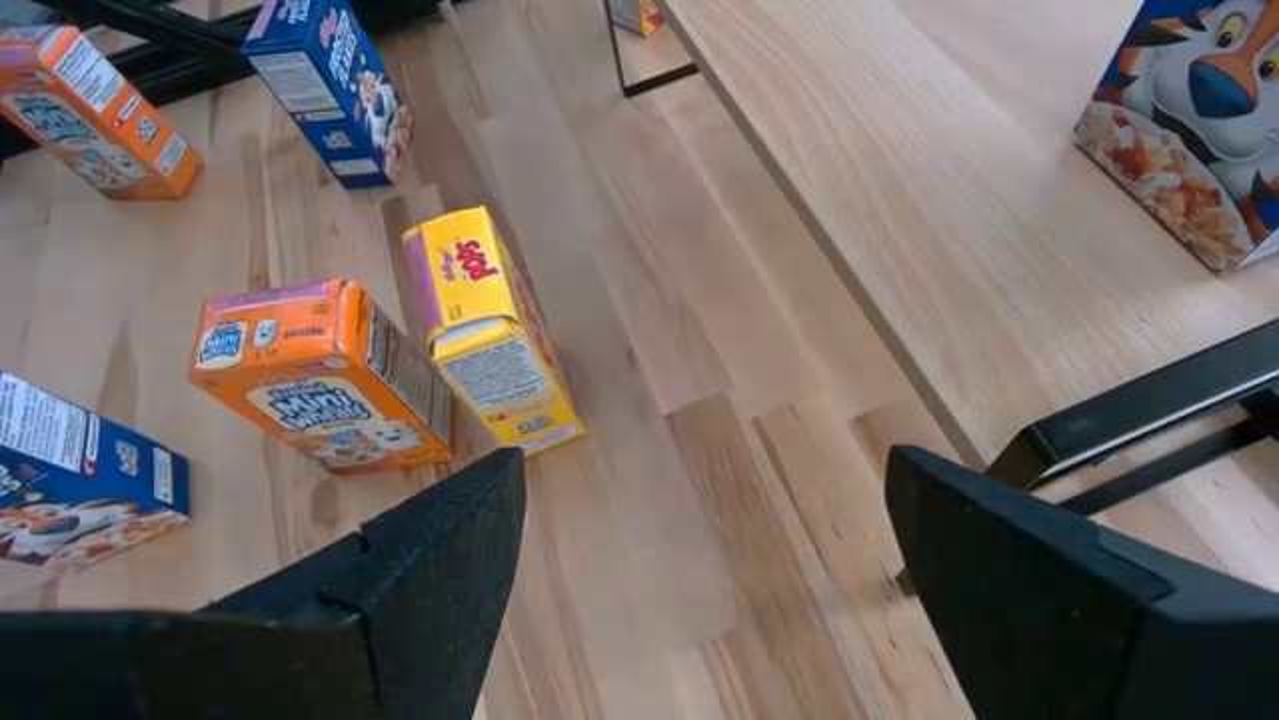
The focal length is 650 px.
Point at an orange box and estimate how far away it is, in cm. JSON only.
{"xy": [304, 359], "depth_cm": 27.4}
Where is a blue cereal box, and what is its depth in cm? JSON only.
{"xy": [308, 47], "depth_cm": 39.4}
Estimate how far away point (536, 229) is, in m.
0.452
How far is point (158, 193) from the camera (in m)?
0.510
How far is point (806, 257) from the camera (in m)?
0.411
